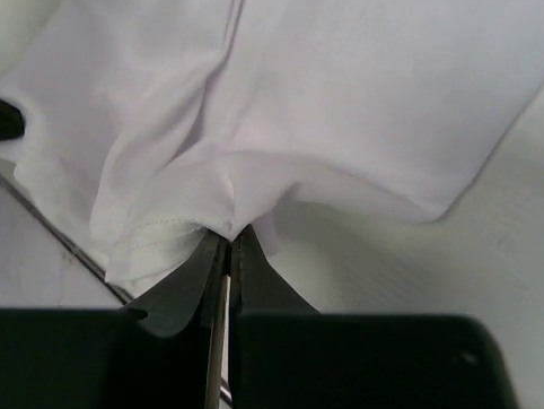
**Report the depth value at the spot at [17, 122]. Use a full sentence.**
Measured from the camera, the spot at [17, 122] is 19.8 centimetres away.

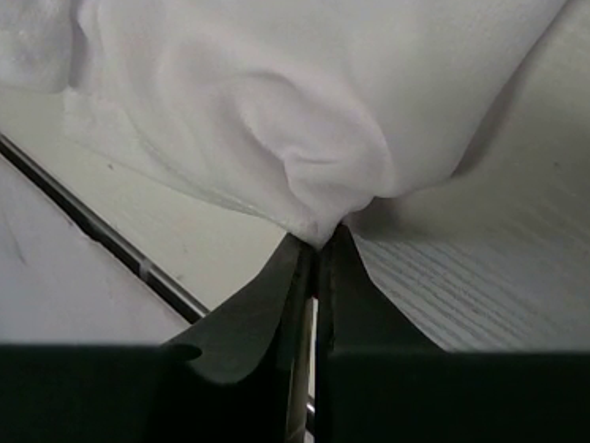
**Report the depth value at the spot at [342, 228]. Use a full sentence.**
Measured from the camera, the spot at [342, 228] is 13.7 centimetres away.

